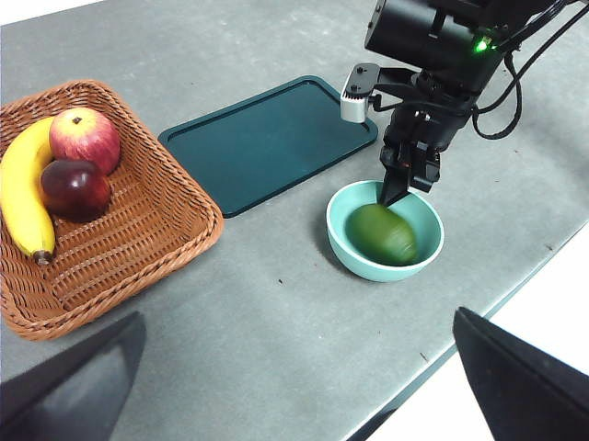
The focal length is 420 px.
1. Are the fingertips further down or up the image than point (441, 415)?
In the image, the fingertips appear further up.
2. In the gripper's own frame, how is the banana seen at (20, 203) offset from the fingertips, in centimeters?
It's 27.4 centimeters left, 5.6 centimeters down and 28.3 centimeters forward.
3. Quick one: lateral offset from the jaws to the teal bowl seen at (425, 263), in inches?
4.6 inches right, approximately.
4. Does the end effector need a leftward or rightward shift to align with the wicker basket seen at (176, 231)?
Left!
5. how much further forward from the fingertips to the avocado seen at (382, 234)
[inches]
It's 11.3 inches.
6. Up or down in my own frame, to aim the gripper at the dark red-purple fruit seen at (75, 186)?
It's down.
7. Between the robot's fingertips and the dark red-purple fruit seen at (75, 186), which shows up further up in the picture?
In the picture, the dark red-purple fruit seen at (75, 186) appears further up.
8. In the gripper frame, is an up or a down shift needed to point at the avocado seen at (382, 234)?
Move down.
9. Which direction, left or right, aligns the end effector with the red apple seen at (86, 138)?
For the red apple seen at (86, 138), it's left.
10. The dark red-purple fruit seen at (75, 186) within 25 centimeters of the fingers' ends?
No.
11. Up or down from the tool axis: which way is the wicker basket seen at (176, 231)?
Go down.
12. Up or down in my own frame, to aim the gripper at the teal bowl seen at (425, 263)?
It's down in the gripper's frame.
